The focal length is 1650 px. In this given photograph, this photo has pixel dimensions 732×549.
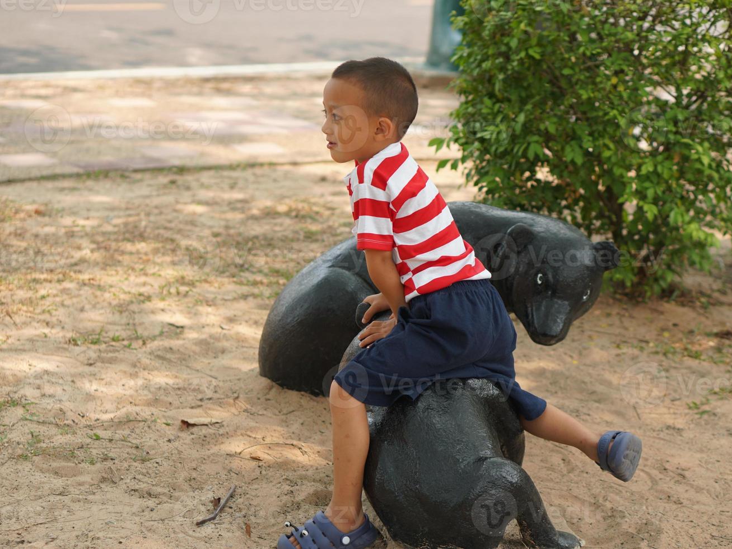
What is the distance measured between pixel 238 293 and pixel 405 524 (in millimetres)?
5708

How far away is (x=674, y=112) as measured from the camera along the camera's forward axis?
10923 mm

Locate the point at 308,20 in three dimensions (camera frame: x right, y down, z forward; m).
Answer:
(-1.35, -5.99, 38.89)

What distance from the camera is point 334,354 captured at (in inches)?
336

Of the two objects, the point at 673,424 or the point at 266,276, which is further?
the point at 266,276

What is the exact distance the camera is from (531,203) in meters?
11.8

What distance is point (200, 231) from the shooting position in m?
13.7

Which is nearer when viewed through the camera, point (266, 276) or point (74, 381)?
point (74, 381)

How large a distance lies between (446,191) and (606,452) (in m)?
10.2

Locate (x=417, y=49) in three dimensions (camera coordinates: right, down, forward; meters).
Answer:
(1.04, -4.55, 33.27)

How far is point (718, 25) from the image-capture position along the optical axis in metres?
11.2

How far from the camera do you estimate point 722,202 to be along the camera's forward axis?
11.4 metres

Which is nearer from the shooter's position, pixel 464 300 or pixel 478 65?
pixel 464 300

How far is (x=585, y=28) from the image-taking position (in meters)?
11.0

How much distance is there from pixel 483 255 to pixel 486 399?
171 centimetres

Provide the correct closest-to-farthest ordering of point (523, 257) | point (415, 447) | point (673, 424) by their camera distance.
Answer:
point (415, 447) → point (523, 257) → point (673, 424)

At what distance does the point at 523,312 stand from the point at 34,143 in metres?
11.0

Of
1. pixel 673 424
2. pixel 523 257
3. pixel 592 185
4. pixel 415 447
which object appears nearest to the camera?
pixel 415 447

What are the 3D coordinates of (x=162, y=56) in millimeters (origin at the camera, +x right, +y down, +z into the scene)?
(-3507, -3743, 28415)

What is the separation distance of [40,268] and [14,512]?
534 centimetres

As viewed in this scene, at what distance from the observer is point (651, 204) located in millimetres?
10941

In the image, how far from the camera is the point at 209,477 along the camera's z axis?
7.37 meters

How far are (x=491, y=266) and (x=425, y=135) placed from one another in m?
12.7
